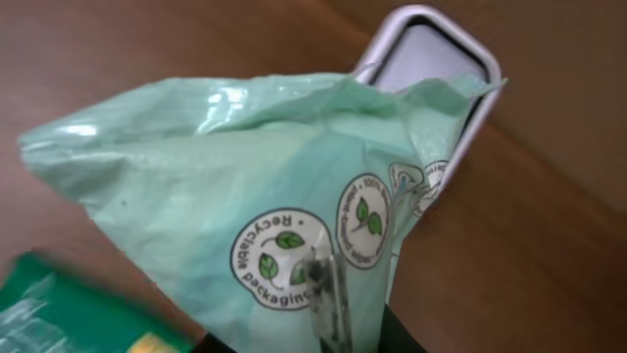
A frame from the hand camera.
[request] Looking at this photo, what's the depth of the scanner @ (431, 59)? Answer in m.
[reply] 0.207
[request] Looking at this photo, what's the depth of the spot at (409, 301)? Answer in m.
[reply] 0.254
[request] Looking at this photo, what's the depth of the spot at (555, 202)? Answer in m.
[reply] 0.333
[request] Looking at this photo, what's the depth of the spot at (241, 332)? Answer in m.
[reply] 0.061
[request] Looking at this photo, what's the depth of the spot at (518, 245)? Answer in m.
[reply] 0.303
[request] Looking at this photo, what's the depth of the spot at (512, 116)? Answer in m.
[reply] 0.320
